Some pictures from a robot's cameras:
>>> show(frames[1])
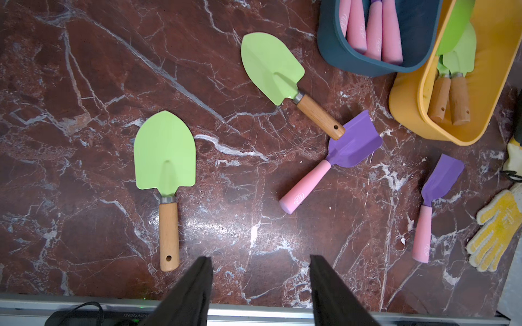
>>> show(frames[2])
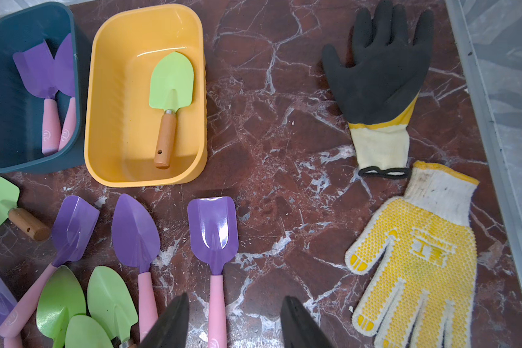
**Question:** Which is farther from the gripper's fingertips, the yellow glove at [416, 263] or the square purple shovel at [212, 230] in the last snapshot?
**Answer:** yellow glove

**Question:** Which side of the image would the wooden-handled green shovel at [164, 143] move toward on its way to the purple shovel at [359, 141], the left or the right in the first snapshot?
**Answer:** right

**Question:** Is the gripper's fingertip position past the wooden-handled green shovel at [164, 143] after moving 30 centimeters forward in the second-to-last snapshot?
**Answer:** Yes.

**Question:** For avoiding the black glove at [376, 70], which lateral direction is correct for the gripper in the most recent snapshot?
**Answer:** left

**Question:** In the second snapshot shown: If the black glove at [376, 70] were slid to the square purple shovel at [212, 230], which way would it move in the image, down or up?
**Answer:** down

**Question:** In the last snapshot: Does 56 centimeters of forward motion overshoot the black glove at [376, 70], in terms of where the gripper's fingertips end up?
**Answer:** Yes.

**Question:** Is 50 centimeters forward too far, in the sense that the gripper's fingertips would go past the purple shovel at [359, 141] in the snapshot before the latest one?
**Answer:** Yes.

